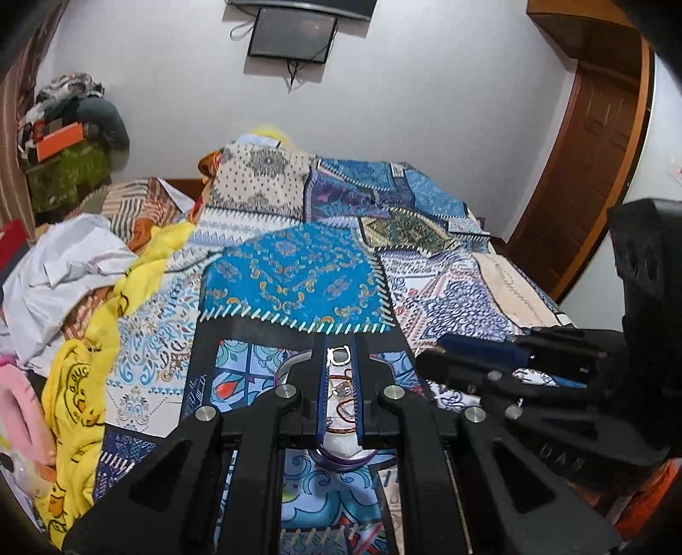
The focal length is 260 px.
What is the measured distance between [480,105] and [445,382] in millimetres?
1851

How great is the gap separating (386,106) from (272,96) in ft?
2.073

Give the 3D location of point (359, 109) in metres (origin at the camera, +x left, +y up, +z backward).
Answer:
(-0.093, 0.915, -1.240)

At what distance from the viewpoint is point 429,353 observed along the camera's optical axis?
0.131m

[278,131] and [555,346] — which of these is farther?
[278,131]

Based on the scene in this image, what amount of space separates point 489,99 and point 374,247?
1.674 m

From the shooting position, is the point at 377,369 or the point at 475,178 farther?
the point at 475,178

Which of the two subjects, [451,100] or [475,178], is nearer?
[451,100]

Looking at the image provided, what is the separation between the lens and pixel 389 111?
4.166 feet

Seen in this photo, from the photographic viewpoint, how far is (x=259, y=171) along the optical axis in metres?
0.544

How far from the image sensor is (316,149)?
1.361 metres

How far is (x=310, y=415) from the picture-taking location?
2.80 inches

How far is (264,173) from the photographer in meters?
0.546

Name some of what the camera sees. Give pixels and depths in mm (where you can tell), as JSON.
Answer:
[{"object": "wooden door", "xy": [597, 127]}, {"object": "small silver ring", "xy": [339, 355]}, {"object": "patchwork bedspread", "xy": [294, 268], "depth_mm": 325}]

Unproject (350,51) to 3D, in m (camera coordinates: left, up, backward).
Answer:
(-0.041, 1.168, -0.997)

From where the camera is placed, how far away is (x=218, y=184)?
0.520 metres

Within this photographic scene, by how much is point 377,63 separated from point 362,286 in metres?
1.381

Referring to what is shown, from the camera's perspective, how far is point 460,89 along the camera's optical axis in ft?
3.913
